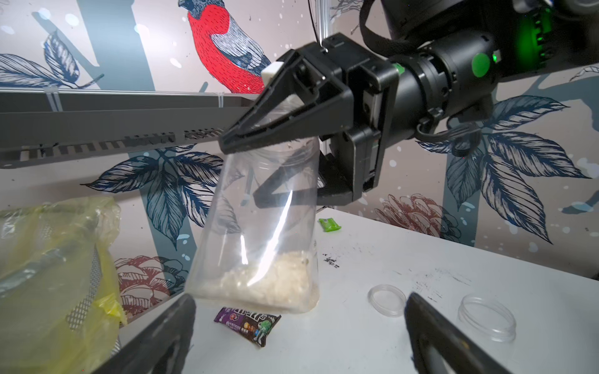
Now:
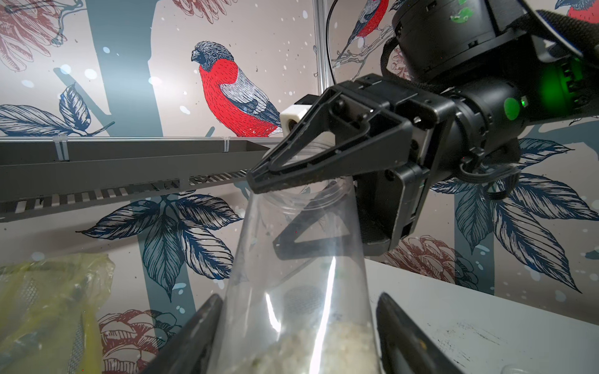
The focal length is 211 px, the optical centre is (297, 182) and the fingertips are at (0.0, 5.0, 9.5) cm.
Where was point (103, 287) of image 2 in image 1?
[112, 227]
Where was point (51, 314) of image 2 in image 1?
[70, 238]
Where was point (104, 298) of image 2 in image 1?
[114, 235]
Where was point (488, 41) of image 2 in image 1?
out of view
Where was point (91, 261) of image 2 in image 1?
[99, 201]
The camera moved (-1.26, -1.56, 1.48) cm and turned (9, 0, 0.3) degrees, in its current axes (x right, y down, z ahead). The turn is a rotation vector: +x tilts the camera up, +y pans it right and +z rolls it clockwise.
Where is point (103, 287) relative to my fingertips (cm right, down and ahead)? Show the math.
In image 1: (112, 227)
Lens distortion: small, but non-square pixels can throw off triangulation
Depth by eye ~ 21.6 cm
Right of the camera ~ -20.0 cm
Down from the camera ~ 10.1 cm
From the fingertips = (right, down, depth) - fingertips = (-20.0, 10.1, 21.6) - (0.0, 5.0, 9.5) = (-20.0, 5.1, 12.1) cm
Is that point where the fingertips would close? no
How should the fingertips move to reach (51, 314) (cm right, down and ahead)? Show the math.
In image 1: (70, 238)
Lens distortion: small
With the camera's turn undone = (70, 238) rotated by (-9, 0, -0.3) degrees = (57, 277)
Parallax in y = 277 - 314 = -37 px
Pixels from centre = 277 - 182 = 95 px
Depth = (focal length * move down - pixels from centre * move ahead) / parallax = (211 * (-1.56) - 95 * 1.48) / (-37) = (-329.16 - 140.6) / (-37) = -469.76 / (-37) = 12.7 cm
Right of the camera ~ -14.9 cm
Down from the camera ~ 7.5 cm
From the fingertips = (right, down, depth) - fingertips = (-14.9, 7.5, 12.7) - (0.0, 5.0, 9.5) = (-14.9, 2.5, 3.2) cm
Is that point where the fingertips would close? no
